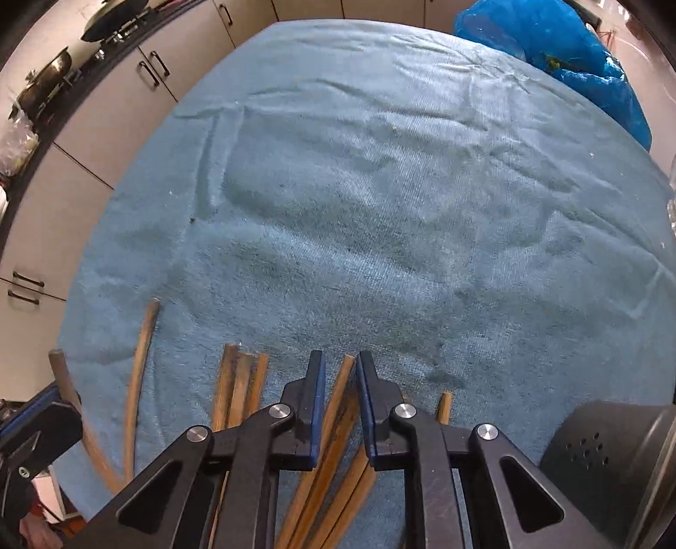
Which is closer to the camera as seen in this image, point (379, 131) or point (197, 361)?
point (197, 361)

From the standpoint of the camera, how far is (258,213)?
6.12 inches

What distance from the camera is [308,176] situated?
0.522ft

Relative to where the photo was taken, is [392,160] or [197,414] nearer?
[197,414]

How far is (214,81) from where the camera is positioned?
8.58 inches

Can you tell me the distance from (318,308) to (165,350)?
0.101 metres

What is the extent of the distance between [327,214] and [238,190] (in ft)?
0.213

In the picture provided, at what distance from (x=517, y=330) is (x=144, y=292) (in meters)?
0.233

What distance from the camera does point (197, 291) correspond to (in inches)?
5.72

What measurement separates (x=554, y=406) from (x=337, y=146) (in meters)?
0.211

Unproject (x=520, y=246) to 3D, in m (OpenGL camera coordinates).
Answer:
(0.108, 0.018, -0.132)

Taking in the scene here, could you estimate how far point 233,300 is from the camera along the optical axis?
141 mm

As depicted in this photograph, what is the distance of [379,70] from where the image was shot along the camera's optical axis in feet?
0.620

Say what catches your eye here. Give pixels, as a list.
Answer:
- black holder (604,459)

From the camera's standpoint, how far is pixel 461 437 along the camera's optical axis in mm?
66

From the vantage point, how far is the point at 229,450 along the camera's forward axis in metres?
0.061

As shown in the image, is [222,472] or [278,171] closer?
[222,472]

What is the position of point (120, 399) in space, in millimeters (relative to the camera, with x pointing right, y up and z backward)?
(-158, -87, -130)
